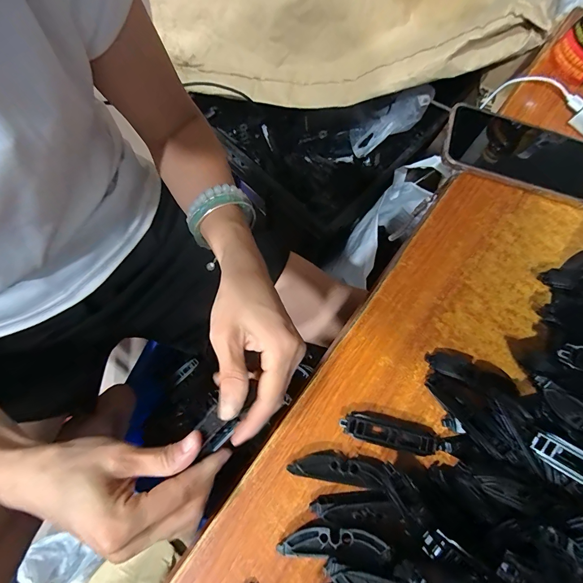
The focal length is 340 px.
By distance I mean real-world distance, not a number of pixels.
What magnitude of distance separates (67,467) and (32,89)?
0.708ft

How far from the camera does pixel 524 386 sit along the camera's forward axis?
1.035 ft

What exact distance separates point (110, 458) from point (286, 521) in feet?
0.46

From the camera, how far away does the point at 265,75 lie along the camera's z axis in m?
0.71

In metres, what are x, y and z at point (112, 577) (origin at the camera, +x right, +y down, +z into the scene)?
(-0.302, 0.482, 0.581)

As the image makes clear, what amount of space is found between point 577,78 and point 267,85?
0.50 meters

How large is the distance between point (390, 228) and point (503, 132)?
351mm

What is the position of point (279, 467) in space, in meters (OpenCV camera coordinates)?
(-0.009, 0.140, 0.274)

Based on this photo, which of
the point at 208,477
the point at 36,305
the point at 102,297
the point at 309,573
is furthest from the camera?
the point at 102,297

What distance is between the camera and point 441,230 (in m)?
0.34

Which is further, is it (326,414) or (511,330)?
(511,330)

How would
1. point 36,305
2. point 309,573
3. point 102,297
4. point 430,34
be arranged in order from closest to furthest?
point 309,573 < point 36,305 < point 102,297 < point 430,34

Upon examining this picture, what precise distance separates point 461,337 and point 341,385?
12.3 centimetres

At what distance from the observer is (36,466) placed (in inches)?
8.23

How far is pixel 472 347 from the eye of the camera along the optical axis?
32.0cm

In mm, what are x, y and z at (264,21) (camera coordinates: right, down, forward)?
(-52, -520, 663)

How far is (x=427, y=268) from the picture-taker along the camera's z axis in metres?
0.33

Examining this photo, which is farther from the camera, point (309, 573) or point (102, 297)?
point (102, 297)

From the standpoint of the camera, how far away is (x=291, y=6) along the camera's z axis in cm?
63.9

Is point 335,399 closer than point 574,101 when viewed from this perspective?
Yes

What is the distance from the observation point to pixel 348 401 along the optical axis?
0.966 feet

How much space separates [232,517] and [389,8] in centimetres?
78.5

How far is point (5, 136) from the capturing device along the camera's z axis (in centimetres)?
18.2
